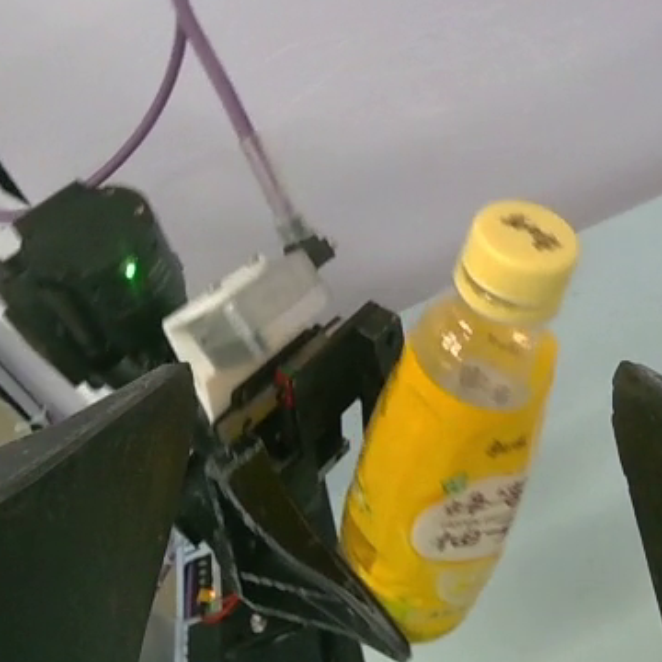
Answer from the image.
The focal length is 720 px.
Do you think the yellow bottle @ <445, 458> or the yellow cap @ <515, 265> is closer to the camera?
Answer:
yellow cap
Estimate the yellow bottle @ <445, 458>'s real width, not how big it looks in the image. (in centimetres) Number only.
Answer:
5.1
